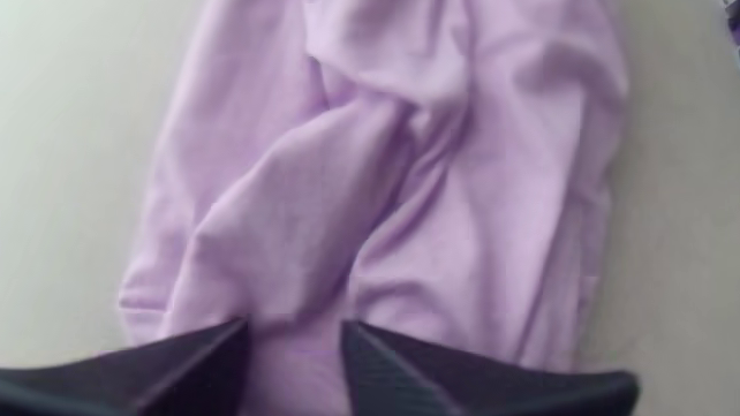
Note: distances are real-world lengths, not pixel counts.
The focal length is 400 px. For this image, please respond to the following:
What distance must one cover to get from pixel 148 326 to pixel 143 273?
17 mm

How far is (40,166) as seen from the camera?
0.119m

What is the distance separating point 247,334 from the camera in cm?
10.0

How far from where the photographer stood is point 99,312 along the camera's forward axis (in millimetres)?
114

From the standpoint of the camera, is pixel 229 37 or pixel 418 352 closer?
pixel 418 352

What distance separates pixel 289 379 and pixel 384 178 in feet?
0.212

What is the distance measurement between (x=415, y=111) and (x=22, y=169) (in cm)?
15.5

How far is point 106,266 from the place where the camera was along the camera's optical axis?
0.118 m

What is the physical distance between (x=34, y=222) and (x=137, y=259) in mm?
58

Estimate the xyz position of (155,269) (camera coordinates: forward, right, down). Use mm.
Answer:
(108, -65, 19)

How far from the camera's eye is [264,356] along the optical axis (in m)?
0.107

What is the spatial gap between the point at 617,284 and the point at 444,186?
104 millimetres

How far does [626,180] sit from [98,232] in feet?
0.737

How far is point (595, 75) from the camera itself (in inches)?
4.92

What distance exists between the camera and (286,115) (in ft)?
0.387

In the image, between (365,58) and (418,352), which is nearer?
(418,352)

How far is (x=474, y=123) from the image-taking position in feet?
0.386

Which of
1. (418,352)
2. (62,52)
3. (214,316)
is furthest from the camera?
(62,52)

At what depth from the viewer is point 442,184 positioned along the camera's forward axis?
0.115 meters

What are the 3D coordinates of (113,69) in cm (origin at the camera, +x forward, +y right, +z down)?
(13.1, -10.2, -5.9)

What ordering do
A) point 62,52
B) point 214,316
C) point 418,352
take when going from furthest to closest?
point 62,52 > point 214,316 > point 418,352

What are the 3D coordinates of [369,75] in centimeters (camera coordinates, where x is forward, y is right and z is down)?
(11.1, 0.1, -3.8)

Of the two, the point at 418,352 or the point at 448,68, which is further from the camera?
the point at 448,68
